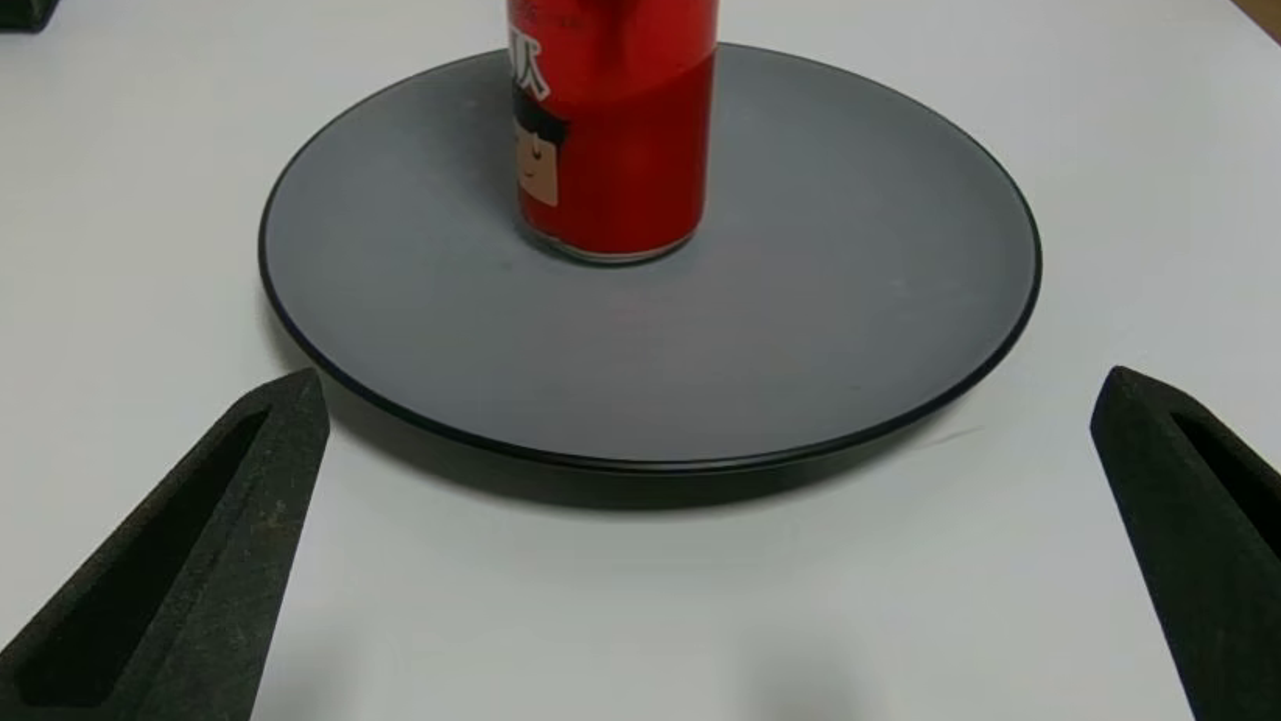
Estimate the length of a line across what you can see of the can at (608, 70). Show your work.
True span ~ 5.3 cm
Endpoints: (514, 70), (713, 70)
Apparent span = 713 - 514 = 199 px
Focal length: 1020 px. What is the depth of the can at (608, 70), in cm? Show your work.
Depth = focal length * true span / apparent span = 1020 * 5.3 / 199 = 27.2 cm
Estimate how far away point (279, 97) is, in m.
0.403
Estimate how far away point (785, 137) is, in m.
0.350
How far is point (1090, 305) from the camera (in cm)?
30.6
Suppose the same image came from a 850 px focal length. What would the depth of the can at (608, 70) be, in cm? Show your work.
Depth = focal length * true span / apparent span = 850 * 5.3 / 199 = 22.6 cm
